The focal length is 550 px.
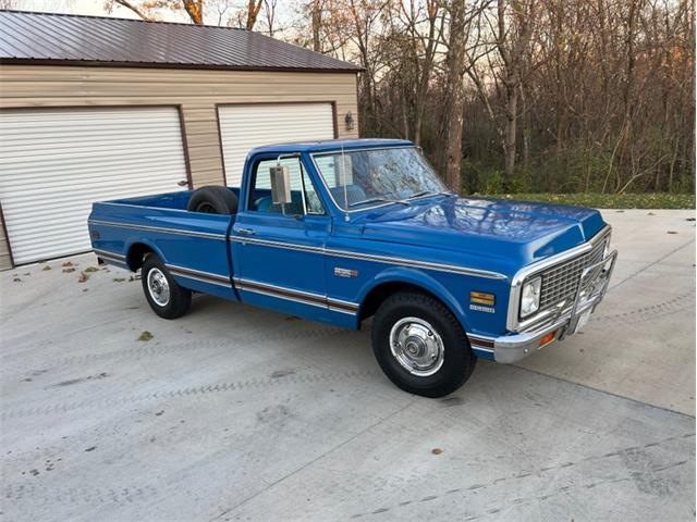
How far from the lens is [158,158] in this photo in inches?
437

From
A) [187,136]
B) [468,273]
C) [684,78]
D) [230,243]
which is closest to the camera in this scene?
[468,273]

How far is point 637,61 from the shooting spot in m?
14.8

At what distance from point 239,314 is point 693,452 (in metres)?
4.45

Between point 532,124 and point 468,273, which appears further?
point 532,124

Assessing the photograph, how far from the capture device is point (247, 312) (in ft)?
20.6

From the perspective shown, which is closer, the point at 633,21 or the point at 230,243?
the point at 230,243

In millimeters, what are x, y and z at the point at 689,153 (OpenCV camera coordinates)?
(8973, -2819, 14531)

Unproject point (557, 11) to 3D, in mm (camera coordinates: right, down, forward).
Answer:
(5770, -6915, 15297)

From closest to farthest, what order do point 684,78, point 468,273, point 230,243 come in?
point 468,273 → point 230,243 → point 684,78

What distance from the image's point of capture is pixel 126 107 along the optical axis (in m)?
10.5

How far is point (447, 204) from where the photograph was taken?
4.69 meters

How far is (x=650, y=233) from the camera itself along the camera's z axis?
8.66 m

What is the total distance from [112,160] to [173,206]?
4306 millimetres

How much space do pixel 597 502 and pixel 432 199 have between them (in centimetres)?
275

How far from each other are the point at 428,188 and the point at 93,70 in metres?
7.76

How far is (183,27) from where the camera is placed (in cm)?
1432

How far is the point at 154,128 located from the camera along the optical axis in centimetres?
1098

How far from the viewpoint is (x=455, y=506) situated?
2.92 meters

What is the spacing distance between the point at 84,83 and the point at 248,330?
6.79 metres

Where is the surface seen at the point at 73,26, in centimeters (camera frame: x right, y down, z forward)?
(-581, -496, 1169)

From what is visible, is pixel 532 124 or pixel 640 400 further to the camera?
pixel 532 124

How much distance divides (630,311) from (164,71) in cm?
941
